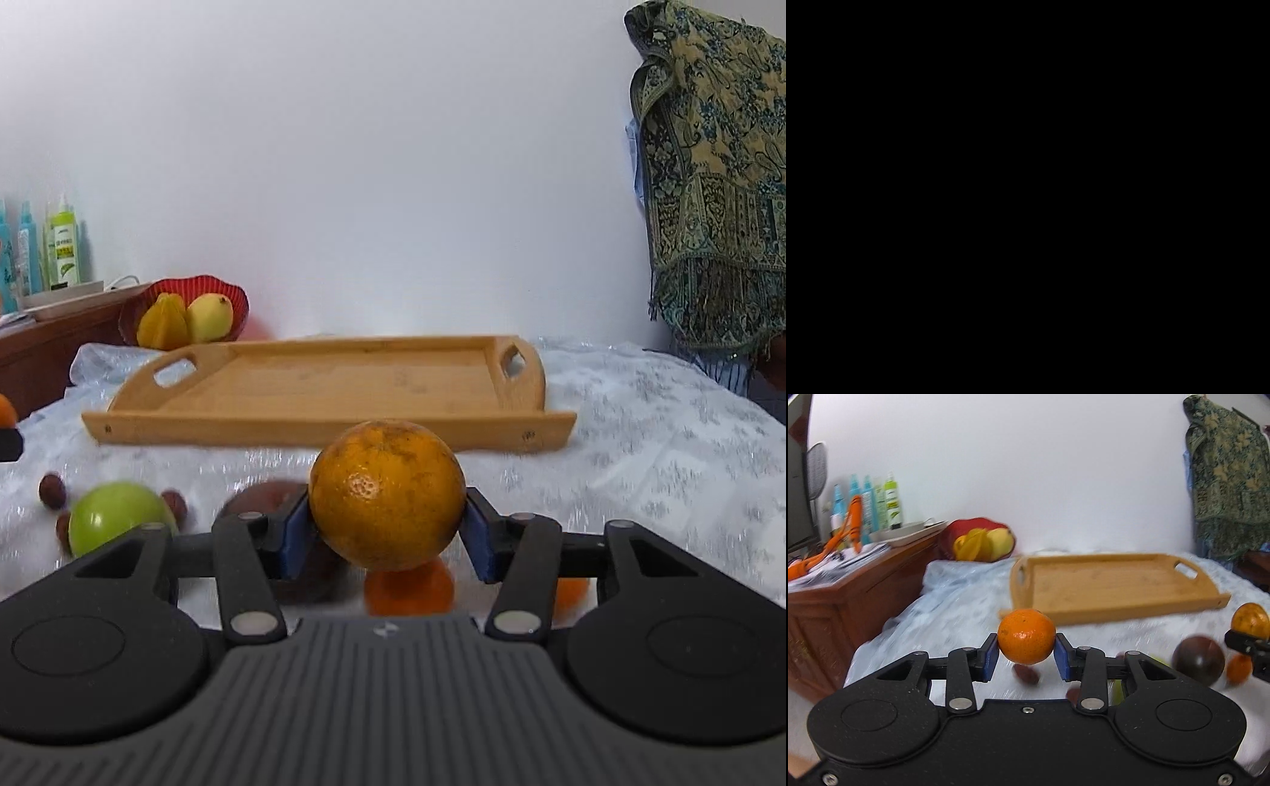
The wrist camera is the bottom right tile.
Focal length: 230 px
quick q: the tangerine located at (1026, 640) farther from cam than the spot at pixel (1160, 717)?
Answer: Yes.
Say which is nearer to the lens: the spot at pixel (1022, 607) or the spot at pixel (1069, 675).
Answer: spot at pixel (1069, 675)
Please determine how far apart the tangerine located at (1026, 640) and the spot at pixel (1106, 533) are. [inches] Leave out the unit.
Answer: 28.0
Find the distance between the spot at pixel (1213, 590) and the camera. [inches] Leave out the unit.
Answer: 11.3
